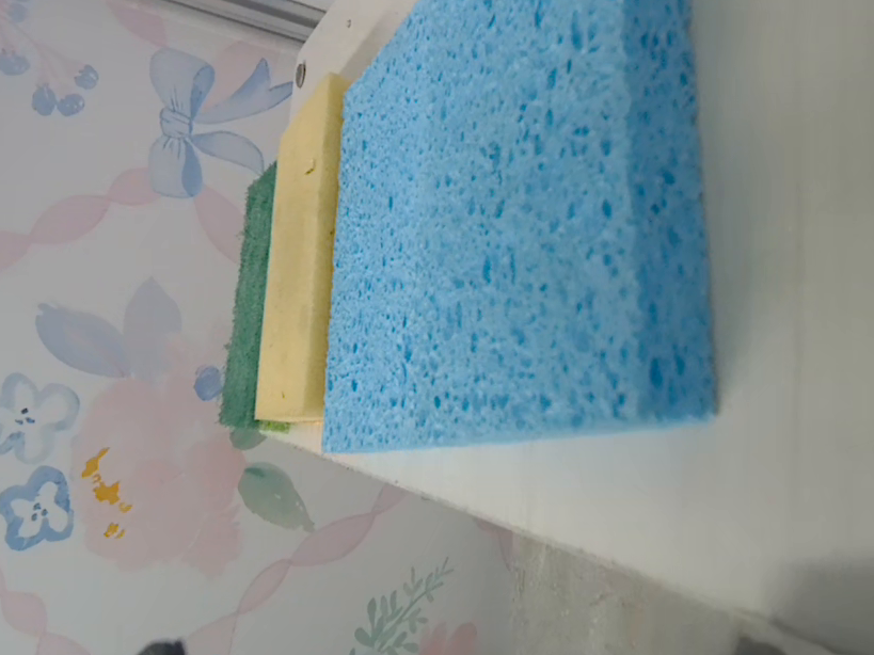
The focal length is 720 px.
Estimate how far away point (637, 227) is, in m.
0.11
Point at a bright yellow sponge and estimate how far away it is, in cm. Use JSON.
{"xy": [308, 156], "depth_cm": 26.8}
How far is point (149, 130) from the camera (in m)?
0.70
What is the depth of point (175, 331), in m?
0.69
